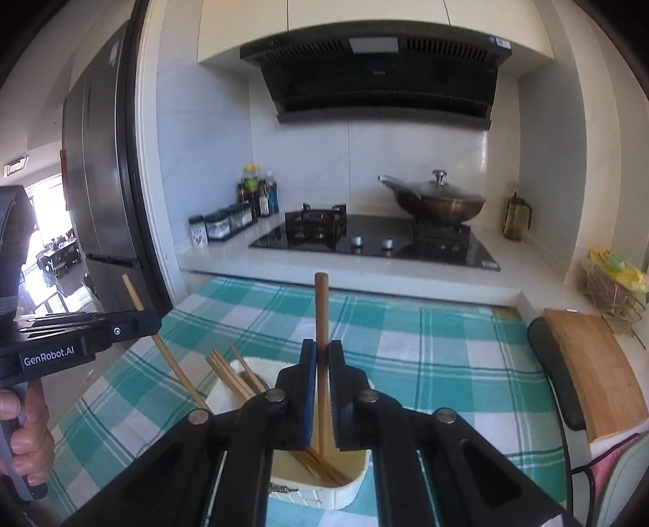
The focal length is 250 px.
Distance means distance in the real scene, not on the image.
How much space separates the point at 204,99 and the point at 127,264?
2.405 feet

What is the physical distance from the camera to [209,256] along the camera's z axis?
28.89 inches

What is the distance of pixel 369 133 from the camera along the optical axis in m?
0.92

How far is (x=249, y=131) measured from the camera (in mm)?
1031

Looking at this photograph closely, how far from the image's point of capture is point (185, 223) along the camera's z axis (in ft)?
2.56

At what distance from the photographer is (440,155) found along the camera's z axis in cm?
87.1

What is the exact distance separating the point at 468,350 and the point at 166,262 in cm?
88.2

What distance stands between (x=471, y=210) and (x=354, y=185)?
1.843 feet

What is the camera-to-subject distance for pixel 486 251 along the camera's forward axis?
67.2cm

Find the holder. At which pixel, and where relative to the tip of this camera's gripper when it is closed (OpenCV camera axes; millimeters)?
(347, 489), offset (19, 125, 12)

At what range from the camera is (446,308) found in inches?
20.67

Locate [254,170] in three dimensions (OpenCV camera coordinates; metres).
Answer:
(-0.305, -0.515, 1.054)

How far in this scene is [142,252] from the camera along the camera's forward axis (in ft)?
2.36

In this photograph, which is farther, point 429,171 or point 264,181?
point 264,181

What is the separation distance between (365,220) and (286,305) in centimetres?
56.4

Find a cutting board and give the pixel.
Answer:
[592,365]

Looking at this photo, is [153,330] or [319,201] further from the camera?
[319,201]

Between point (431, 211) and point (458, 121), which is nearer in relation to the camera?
point (431, 211)

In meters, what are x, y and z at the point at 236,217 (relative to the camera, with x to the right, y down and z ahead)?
(-0.326, -0.244, 0.908)
